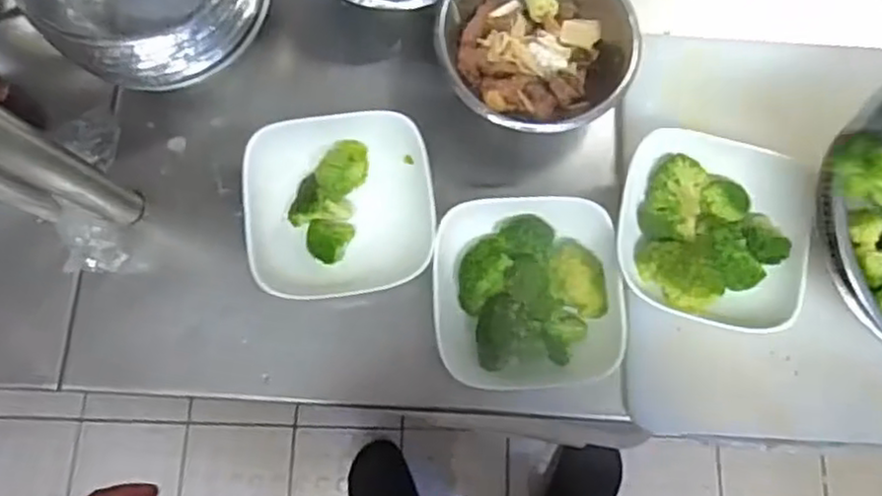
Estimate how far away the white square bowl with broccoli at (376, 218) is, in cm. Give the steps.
Edges: (242, 208), (435, 208)
Physical span ≈ 15.9 cm
Apparent span = 435 - 242 = 193 px
Focal length ≈ 710 px
Depth = focal length · physical span / apparent span = 710 · 15.9 / 193 = 58.5 cm
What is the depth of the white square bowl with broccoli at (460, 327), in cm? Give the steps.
Edges: (432, 294), (624, 294)
Physical span ≈ 15.6 cm
Apparent span = 624 - 432 = 192 px
Depth = focal length · physical span / apparent span = 710 · 15.6 / 192 = 57.7 cm
